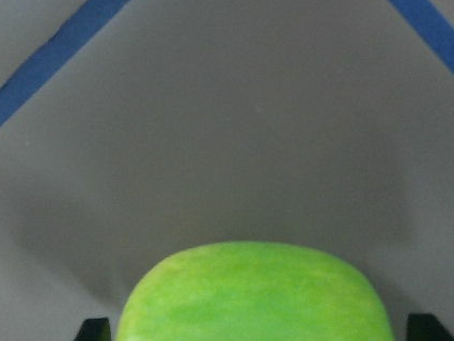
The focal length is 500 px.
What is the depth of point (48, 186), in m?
0.168
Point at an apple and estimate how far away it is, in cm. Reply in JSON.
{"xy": [234, 322], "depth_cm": 13.2}
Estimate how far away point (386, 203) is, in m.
0.169
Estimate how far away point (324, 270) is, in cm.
14.7
